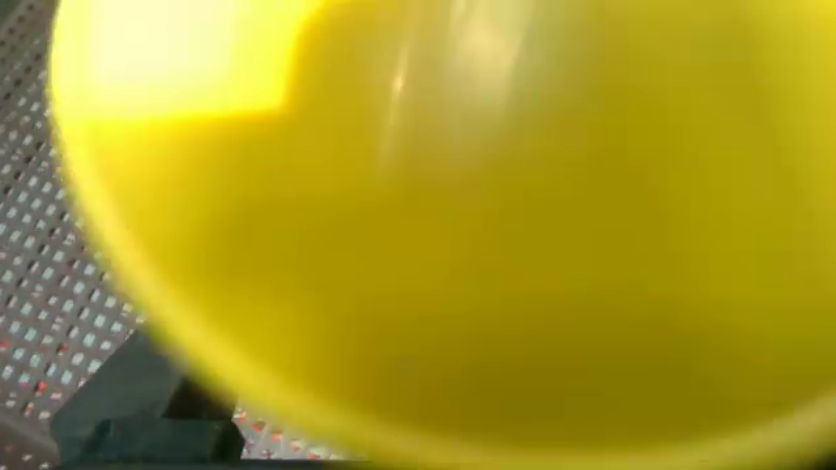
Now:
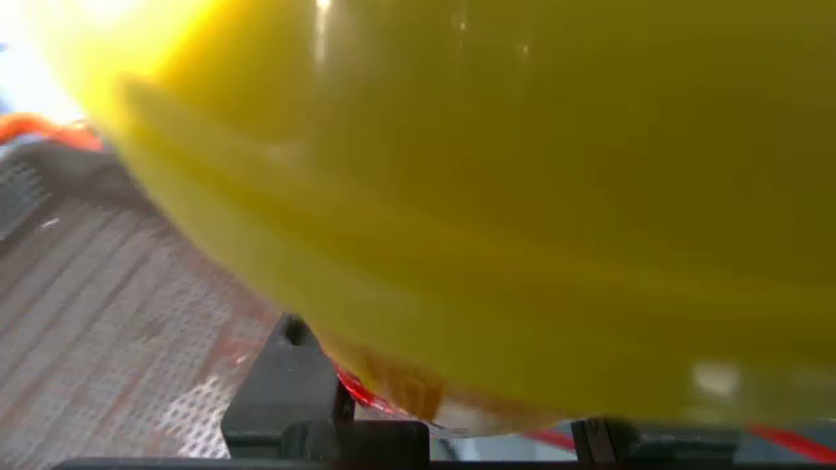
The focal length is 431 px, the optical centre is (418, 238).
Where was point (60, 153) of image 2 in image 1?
out of view
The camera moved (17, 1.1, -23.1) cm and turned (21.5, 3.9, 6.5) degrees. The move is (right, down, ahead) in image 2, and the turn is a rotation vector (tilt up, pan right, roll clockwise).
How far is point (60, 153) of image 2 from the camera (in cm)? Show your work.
Match in image 1: out of view, so can't triangulate
Depth ≈ 53.7 cm
